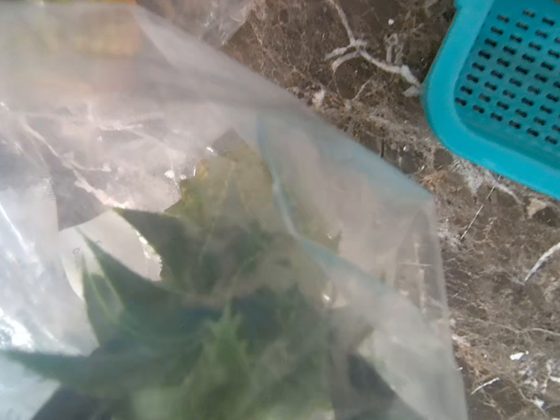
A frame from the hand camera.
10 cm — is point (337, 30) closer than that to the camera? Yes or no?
no
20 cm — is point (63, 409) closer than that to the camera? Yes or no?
yes
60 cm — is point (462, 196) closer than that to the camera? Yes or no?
yes
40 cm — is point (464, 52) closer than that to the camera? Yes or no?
yes
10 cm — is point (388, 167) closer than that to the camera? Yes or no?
no
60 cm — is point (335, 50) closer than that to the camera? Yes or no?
yes
